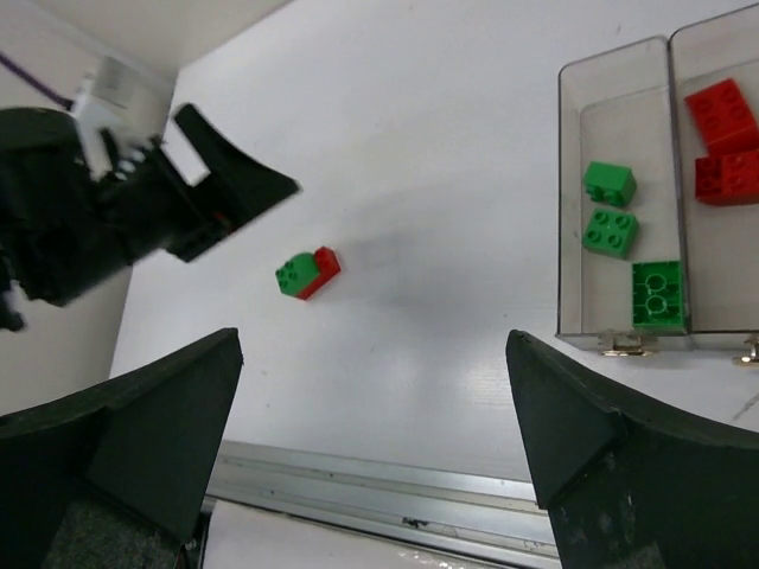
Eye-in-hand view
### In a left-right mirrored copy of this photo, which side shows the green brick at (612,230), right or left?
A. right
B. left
B

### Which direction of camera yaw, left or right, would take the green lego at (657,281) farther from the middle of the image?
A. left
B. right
A

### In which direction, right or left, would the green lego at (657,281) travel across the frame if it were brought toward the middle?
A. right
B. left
B

